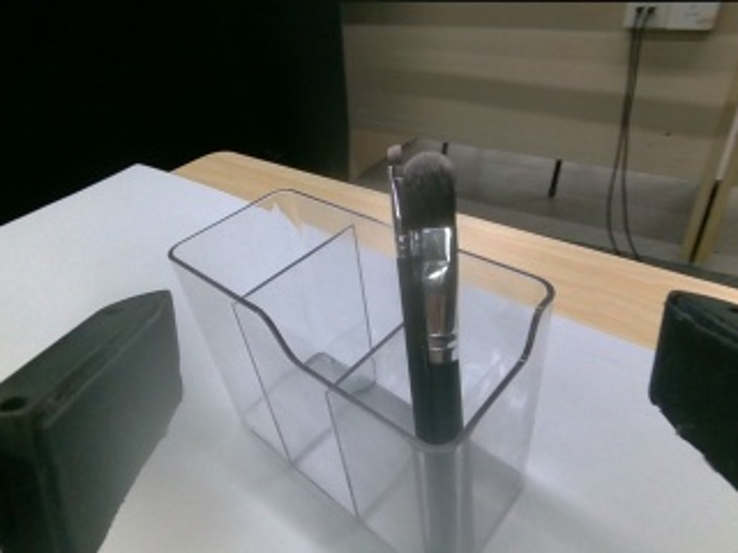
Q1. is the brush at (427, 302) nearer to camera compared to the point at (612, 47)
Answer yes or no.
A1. yes

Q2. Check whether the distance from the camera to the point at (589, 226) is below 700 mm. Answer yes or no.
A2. no

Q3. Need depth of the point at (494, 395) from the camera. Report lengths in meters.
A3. 0.137 m

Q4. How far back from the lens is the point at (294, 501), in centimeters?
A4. 21.0 cm

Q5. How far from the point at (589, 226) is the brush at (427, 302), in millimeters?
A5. 1541 mm

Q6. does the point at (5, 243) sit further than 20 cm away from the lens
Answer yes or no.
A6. yes

